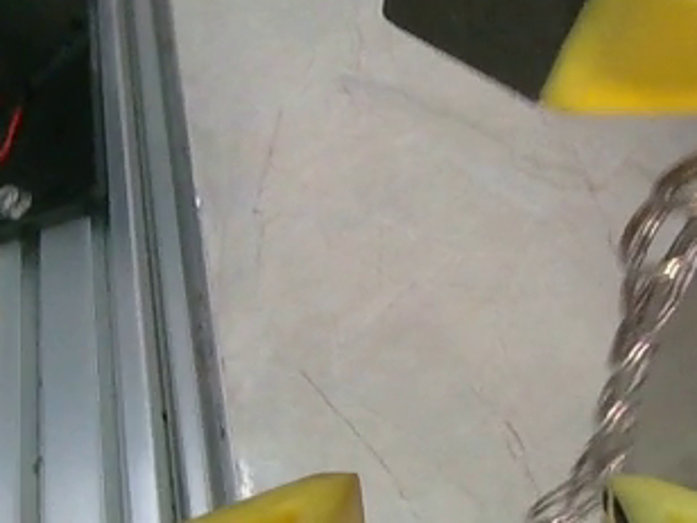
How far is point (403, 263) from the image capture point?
1.092 ft

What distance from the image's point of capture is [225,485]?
0.311 meters

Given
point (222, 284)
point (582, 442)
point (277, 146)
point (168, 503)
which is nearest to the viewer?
point (582, 442)

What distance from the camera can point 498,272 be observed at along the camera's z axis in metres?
0.320

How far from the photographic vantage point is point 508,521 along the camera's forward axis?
0.277m

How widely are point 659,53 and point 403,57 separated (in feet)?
0.933

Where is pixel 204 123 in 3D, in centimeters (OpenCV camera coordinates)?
(-6.2, -6.1, 39.6)

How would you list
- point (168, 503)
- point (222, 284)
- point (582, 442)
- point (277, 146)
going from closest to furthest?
point (582, 442) → point (168, 503) → point (222, 284) → point (277, 146)

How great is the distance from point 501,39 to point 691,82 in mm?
28

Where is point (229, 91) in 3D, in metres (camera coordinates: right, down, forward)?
(-0.052, -0.076, 0.402)

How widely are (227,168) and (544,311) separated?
0.149 meters

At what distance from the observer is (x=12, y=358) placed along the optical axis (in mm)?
358

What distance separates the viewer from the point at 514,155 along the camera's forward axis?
13.54 inches

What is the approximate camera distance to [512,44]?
0.123 metres

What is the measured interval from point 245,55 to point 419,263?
145 millimetres

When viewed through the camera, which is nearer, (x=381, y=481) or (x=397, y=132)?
(x=381, y=481)

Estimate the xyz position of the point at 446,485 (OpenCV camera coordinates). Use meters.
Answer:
(0.032, 0.071, 0.287)

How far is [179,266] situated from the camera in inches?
14.27

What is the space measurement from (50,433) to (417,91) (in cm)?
19.2

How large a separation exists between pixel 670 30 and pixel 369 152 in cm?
26.1

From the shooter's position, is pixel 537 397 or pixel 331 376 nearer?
pixel 537 397

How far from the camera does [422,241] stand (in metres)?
0.336

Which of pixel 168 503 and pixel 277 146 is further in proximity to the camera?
pixel 277 146
